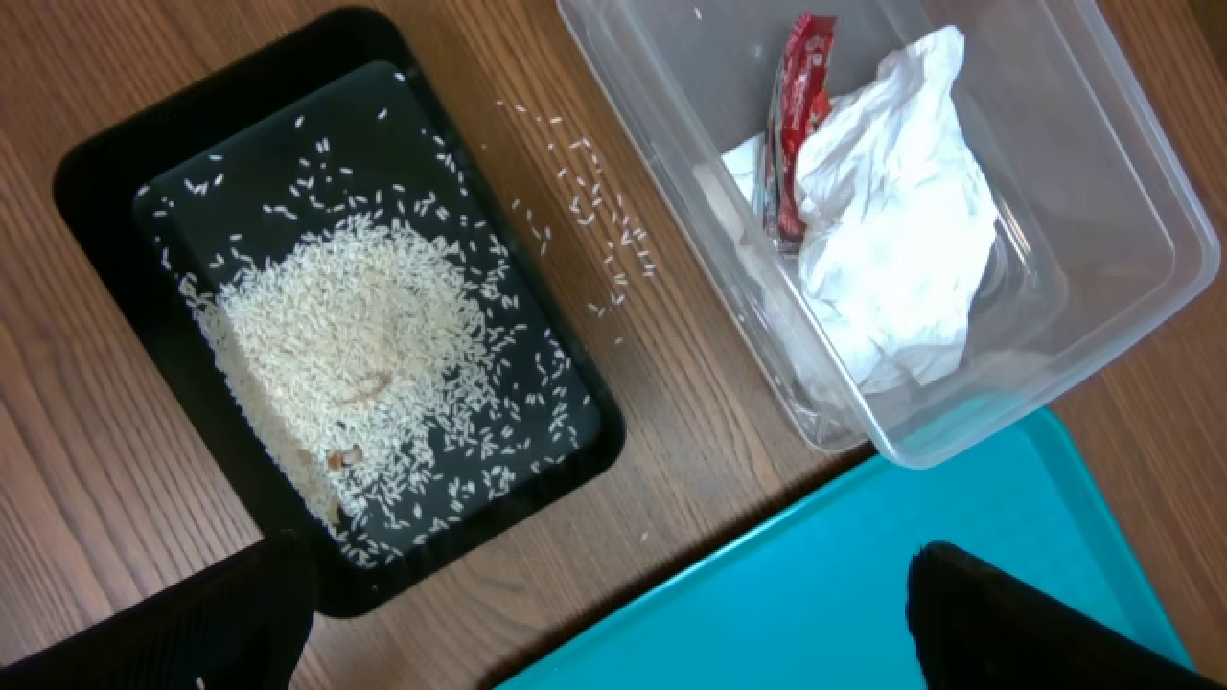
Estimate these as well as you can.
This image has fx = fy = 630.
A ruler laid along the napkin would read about one hundred sixty-six millimetres.
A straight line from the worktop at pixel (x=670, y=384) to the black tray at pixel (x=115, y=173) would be three hundred eighteen millimetres long.
